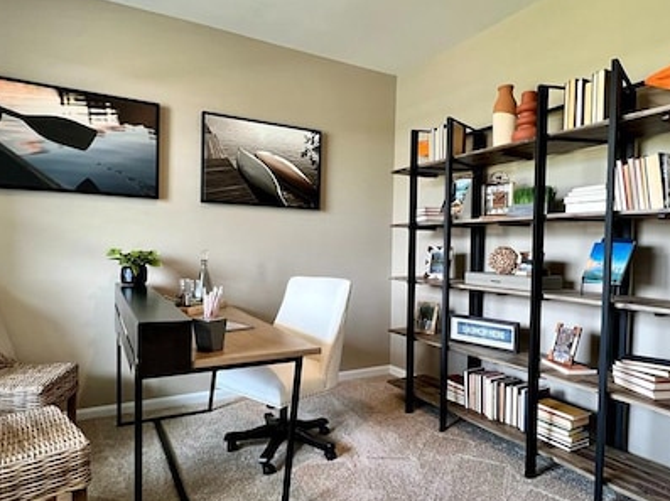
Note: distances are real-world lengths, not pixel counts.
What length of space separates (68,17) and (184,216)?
4.30 feet

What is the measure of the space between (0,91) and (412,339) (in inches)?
111

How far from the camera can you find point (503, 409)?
2.41 meters

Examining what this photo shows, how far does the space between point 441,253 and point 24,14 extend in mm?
2918

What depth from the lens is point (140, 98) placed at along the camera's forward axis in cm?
285

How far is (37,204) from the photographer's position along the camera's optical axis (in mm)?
2575

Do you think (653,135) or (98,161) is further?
(98,161)

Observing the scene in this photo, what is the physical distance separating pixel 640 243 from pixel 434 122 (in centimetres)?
177

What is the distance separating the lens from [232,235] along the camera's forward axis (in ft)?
10.3

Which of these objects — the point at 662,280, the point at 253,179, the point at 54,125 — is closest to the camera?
the point at 662,280

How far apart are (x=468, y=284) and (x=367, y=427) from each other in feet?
3.49

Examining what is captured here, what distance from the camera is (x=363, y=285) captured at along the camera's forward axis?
12.2ft

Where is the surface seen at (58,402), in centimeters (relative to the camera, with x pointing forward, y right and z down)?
(212, -137, 76)

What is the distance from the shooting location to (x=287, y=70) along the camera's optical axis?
3.38 metres

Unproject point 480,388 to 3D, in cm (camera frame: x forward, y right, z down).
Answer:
(253, 85, 82)

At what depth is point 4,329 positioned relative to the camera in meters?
2.48

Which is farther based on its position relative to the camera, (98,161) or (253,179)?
(253,179)

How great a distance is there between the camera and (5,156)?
97.4 inches

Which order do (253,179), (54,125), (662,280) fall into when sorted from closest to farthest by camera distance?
1. (662,280)
2. (54,125)
3. (253,179)

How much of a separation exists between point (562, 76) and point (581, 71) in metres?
0.10

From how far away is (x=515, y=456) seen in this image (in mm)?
2302

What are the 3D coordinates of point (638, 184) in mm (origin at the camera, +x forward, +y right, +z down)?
(1854, 1255, -265)

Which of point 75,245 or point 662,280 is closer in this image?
point 662,280
